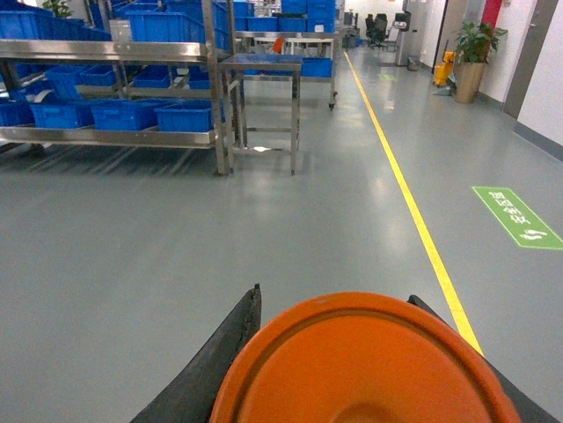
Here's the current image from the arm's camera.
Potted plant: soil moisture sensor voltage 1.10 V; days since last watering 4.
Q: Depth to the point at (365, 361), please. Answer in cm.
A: 6.6 cm
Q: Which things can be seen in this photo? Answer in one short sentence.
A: There are metal racks with bins, a table, a potted plant, a floor with a line and a sign on it, and a rounded object up close.
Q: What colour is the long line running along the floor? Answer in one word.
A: Yellow
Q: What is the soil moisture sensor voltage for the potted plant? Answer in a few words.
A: 1.10 V
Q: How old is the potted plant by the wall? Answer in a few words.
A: Can't tell from the photo.
